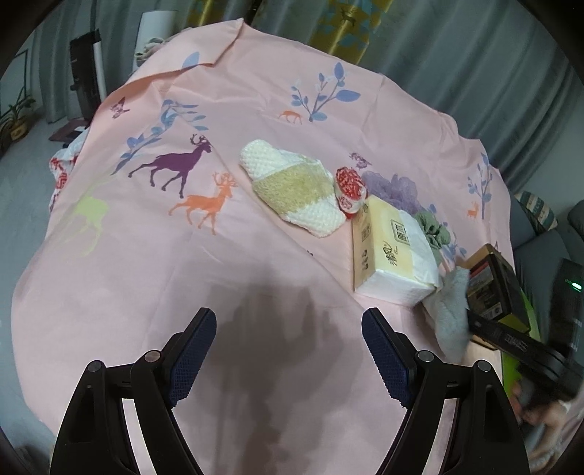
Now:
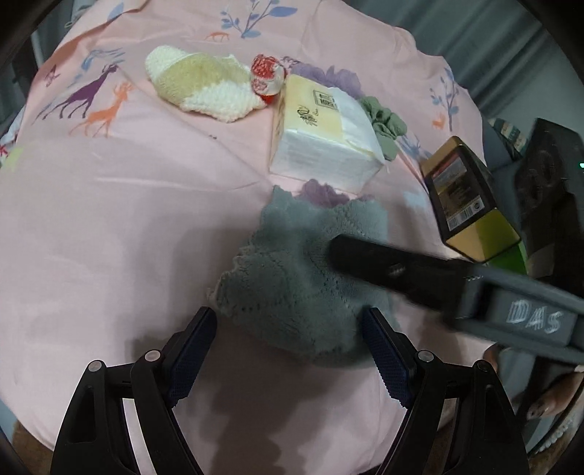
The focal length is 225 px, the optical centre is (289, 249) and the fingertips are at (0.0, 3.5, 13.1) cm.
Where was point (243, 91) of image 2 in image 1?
[333, 209]
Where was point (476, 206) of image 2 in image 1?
[496, 311]
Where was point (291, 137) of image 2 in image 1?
[379, 275]
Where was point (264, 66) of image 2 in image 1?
[353, 187]
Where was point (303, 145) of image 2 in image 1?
[385, 280]
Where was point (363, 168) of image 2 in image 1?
[422, 293]
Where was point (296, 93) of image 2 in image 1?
[380, 225]
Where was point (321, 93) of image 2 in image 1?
[396, 223]
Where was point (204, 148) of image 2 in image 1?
[305, 266]
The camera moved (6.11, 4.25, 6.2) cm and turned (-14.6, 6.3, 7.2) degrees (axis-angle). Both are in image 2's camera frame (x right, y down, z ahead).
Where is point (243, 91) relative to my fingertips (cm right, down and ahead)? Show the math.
In image 1: (333, 209)
Lens distortion: too large to triangulate
Depth ≈ 18.2 cm
Right of the camera ≈ -4.6 cm
Down from the camera ≈ -15.9 cm
From the fingertips = (right, down, depth) − fingertips = (-4.6, -15.9, 18.2) − (0.0, 3.5, 13.1) = (-4.6, -19.4, 5.1) cm
Between the fingers? no
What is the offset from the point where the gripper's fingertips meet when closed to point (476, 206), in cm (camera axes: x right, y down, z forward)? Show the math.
In image 1: (496, 311)
Lens distortion: too large to triangulate
Depth ≈ 18.9 cm
Right of the camera ≈ 21.6 cm
Down from the camera ≈ -4.9 cm
From the fingertips = (right, down, depth) − fingertips = (21.6, -4.9, 18.9) − (0.0, 3.5, 13.1) = (21.6, -8.4, 5.8) cm
Between the fingers? no
